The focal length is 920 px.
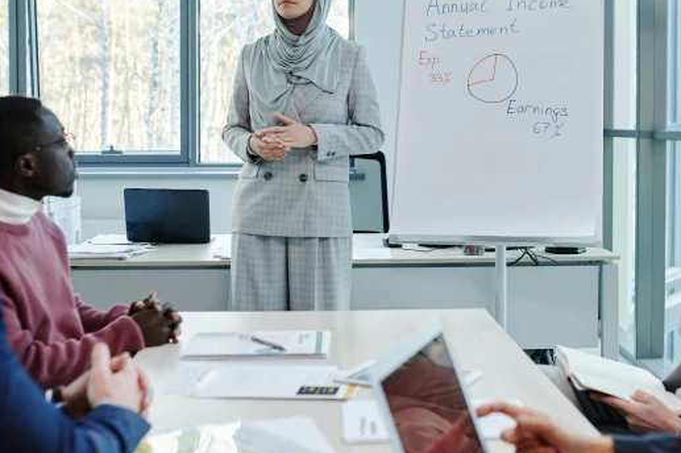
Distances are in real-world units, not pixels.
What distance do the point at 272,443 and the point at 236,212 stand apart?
1774 mm

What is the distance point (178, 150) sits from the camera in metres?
6.02

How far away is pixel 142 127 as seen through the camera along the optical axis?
6022 millimetres

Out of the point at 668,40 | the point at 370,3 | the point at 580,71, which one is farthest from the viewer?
the point at 370,3

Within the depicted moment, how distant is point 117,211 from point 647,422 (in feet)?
14.6

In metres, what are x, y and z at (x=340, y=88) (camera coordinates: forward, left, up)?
(3.04, 0.00, 0.45)

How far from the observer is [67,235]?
379 centimetres

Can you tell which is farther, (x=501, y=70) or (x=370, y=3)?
(x=370, y=3)

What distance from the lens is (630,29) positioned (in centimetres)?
457

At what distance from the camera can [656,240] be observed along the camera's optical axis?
4.13 metres

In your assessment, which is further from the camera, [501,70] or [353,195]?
[353,195]

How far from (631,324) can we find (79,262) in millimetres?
2694

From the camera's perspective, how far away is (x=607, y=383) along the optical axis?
200 centimetres

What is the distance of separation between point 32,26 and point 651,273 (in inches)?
161

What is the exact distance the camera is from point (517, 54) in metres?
2.90

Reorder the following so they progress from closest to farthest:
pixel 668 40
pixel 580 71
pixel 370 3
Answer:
pixel 580 71
pixel 668 40
pixel 370 3

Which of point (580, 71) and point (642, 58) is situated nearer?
point (580, 71)

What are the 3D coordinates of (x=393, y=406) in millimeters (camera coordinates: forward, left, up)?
(1002, -58, -197)

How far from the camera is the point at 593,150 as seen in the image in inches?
111

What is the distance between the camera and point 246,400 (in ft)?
5.24

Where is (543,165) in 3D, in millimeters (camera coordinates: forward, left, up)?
(2869, -640, 194)

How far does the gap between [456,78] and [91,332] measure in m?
1.51

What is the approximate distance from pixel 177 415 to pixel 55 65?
491 cm
